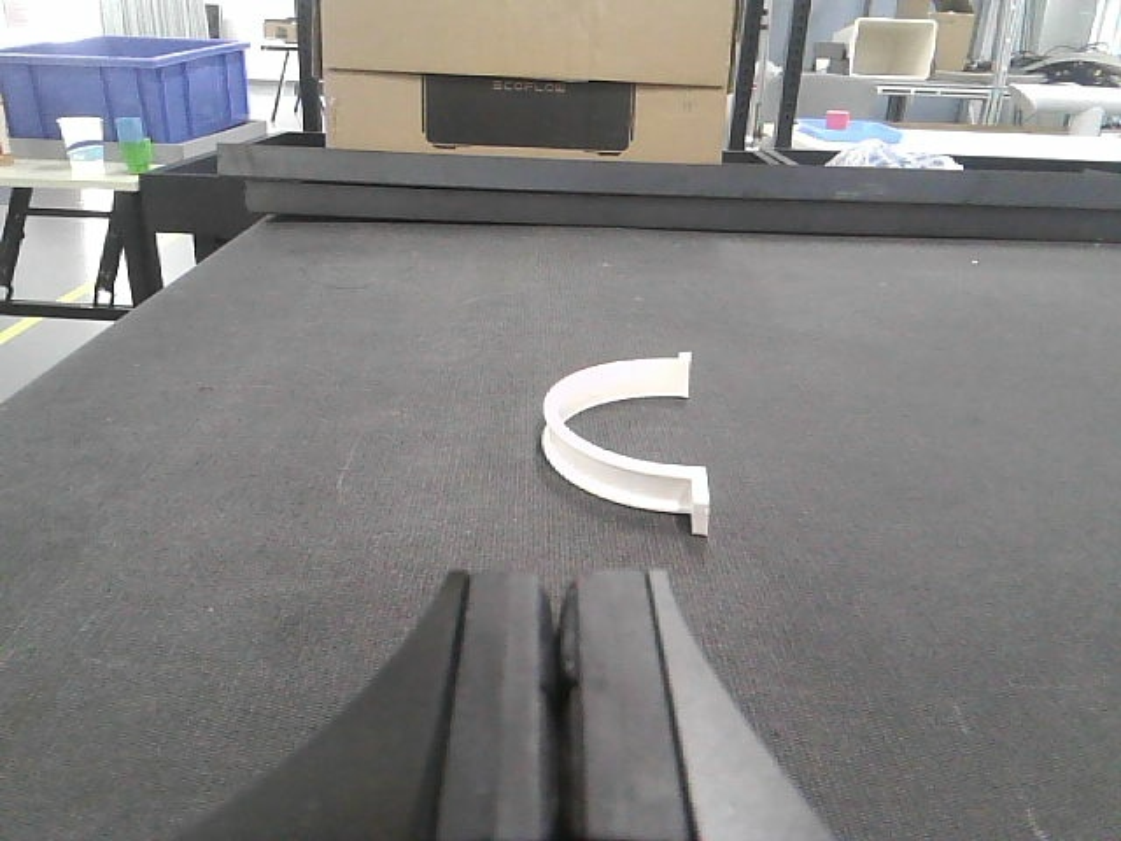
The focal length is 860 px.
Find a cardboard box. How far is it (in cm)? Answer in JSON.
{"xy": [528, 39], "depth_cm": 99.4}
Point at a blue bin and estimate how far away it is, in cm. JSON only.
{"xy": [123, 84], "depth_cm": 150.7}
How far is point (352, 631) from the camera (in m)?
0.355
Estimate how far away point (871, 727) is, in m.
0.319
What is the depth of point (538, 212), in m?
1.045
